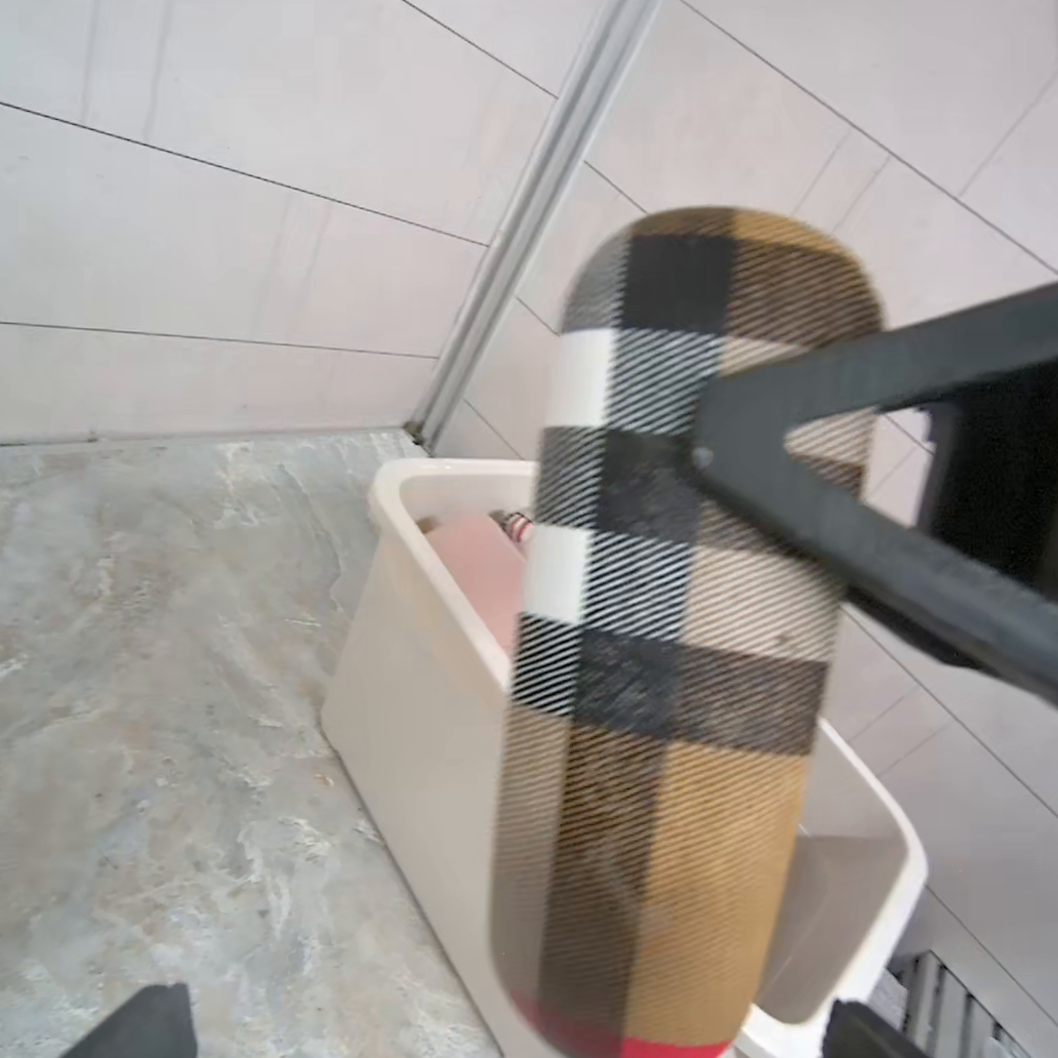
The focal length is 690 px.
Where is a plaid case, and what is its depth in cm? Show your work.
Pixel: (677, 626)
Endpoints: (519, 624), (826, 669)
Apparent size = sqrt((826 - 519)^2 + (669 - 624)^2) = 310 px
Actual size: about 5.4 cm
Distance = focal length * actual size / apparent size = 690 * 5.4 / 310 = 12.0 cm
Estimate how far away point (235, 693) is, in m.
0.432
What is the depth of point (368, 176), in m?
0.548
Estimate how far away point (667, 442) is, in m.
0.114
